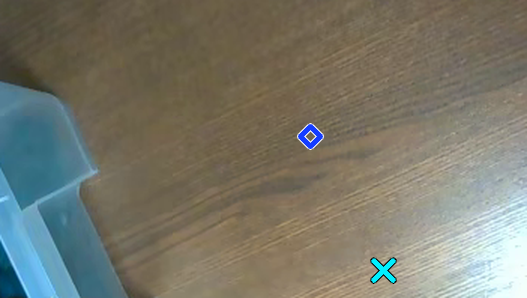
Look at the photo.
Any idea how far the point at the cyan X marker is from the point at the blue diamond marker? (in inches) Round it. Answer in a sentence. Going straight from the point at the cyan X marker to the point at the blue diamond marker covers 4 inches.
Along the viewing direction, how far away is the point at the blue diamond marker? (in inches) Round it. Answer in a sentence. The distance from the camera to the point at the blue diamond marker is 13 inches.
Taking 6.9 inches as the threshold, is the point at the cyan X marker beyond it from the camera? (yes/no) yes
